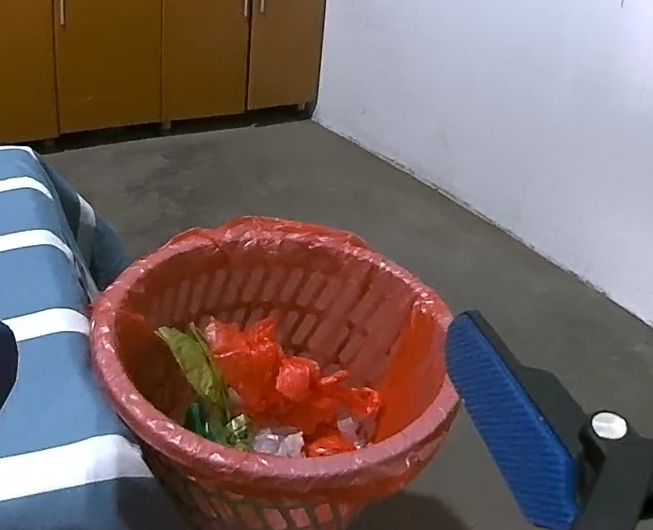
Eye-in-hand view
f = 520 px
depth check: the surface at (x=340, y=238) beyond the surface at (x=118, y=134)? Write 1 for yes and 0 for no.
0
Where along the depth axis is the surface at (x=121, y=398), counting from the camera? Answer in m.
0.297
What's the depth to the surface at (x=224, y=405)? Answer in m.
0.419
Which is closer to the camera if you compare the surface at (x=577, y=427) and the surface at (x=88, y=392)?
surface at (x=577, y=427)
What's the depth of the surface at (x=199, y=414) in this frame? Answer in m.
0.423
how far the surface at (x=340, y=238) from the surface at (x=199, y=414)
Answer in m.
0.211
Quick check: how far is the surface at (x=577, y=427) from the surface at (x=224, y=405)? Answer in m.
0.372
